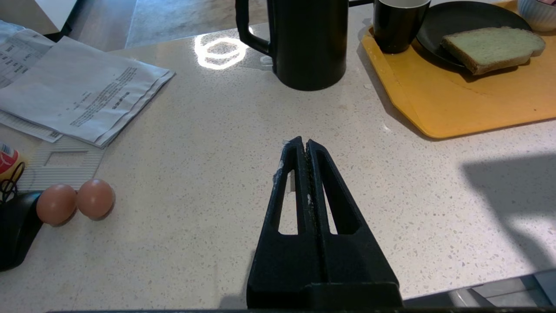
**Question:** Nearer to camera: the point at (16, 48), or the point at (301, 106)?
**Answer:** point at (301, 106)

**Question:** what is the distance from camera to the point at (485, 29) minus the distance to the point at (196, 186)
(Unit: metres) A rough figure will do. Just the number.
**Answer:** 0.08

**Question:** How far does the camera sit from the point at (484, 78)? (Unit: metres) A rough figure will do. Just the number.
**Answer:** 0.48

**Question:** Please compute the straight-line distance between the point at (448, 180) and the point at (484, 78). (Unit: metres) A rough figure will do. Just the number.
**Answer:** 0.23

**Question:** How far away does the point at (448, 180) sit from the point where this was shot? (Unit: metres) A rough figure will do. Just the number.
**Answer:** 0.39

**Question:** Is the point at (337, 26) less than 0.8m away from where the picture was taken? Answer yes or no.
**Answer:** Yes.

